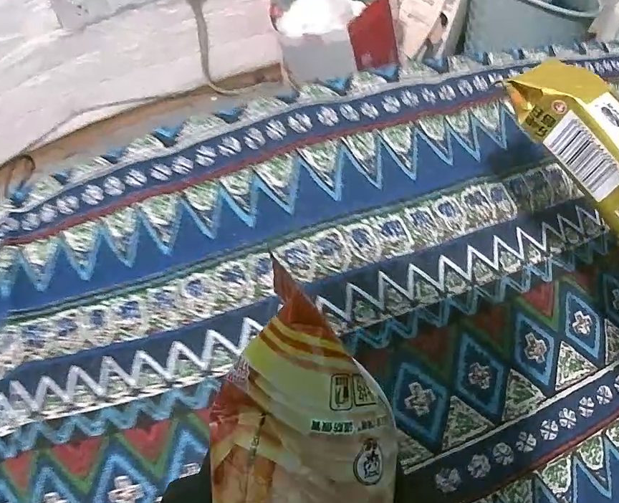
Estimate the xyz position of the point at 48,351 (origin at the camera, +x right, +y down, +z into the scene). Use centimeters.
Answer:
(-13.2, 4.6, 18.9)

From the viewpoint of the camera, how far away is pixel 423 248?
230 mm

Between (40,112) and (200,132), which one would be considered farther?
(40,112)

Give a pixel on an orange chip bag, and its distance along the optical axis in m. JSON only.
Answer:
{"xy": [301, 491], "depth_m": 0.072}

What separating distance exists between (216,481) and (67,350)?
0.514ft

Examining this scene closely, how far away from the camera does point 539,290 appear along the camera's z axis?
0.221 m

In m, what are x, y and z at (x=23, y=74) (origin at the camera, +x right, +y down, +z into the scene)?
(-0.509, -0.349, 0.635)

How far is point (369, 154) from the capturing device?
25.1cm

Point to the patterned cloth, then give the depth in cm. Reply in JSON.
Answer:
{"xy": [445, 218], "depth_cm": 23.8}

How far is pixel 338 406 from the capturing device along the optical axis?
3.17 inches

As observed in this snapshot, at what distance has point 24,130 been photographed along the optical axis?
2.401 feet

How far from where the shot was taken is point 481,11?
637 mm

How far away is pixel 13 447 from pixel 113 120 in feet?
2.553

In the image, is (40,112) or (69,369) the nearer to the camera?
(69,369)

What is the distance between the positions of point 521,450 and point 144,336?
0.636 ft

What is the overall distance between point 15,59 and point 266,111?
26.08 inches

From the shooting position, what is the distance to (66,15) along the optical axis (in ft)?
1.909

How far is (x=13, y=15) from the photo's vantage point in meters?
0.533
